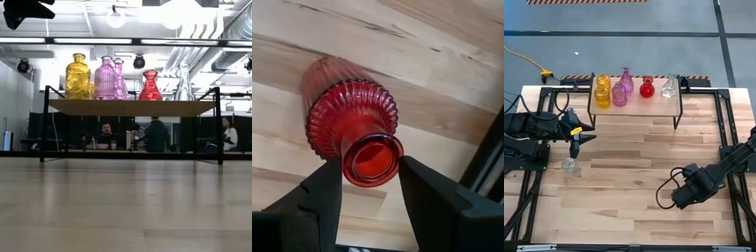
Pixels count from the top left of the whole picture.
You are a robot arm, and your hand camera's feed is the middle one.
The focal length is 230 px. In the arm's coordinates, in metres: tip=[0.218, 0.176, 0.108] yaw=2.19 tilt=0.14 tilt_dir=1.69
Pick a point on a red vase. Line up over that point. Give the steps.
Red vase: at (353, 140)
Spot straight below the gripper: (373, 157)
Gap right in the picture ≈ -0.009 m
Gap up in the picture ≈ 0.009 m
Picture right, in the arm's axes = (cos(yaw), sin(yaw)) = (cos(2.19), sin(2.19)) = (-0.580, 0.814)
Picture up, in the arm's axes = (-sin(yaw), cos(yaw)) = (-0.814, -0.580)
Move = gap right × picture right + gap up × picture up = -0.009 × (-0.580, 0.814) + 0.009 × (-0.814, -0.580) = (-0.002, -0.013) m
Goal = tip + move = (0.218, 0.176) + (-0.002, -0.013) = (0.216, 0.163) m
Length of the move = √((-0.002)² + (-0.013)²) = 0.013 m
Lined up before moving (within 0.02 m)? 0.013 < 0.02, so yes
